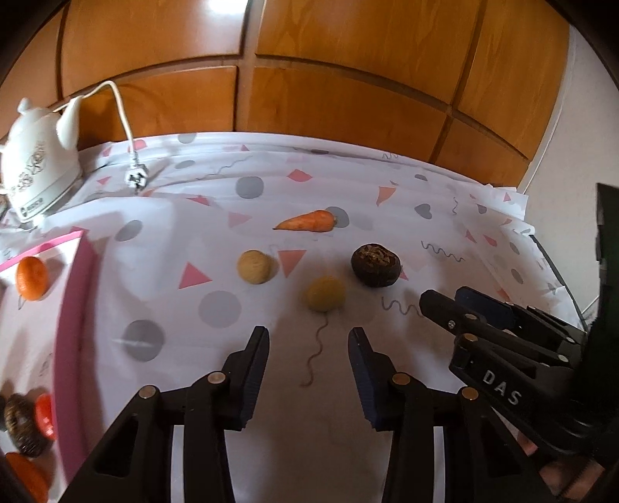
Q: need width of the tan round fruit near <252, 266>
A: 2.5 cm
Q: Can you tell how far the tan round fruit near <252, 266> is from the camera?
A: 16.4 cm
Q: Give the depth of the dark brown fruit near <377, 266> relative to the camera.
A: 19.1 cm
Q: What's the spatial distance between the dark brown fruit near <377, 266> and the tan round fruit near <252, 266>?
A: 10.0 cm
